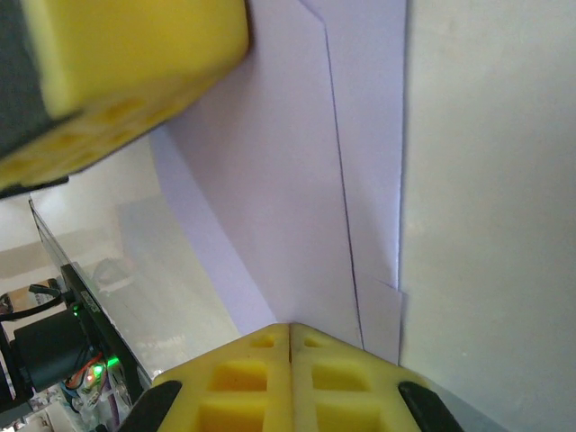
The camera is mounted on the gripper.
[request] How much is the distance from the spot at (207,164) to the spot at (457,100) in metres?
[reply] 0.072 m
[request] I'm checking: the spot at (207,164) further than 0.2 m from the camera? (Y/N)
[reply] N
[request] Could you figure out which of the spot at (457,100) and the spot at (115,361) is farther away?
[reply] the spot at (115,361)
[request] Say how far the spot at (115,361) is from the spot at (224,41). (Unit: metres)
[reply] 0.319 m
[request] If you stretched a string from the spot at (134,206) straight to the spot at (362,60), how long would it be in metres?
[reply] 0.140 m
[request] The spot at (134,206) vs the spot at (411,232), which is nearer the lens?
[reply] the spot at (411,232)
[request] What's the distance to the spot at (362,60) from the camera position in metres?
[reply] 0.057 m
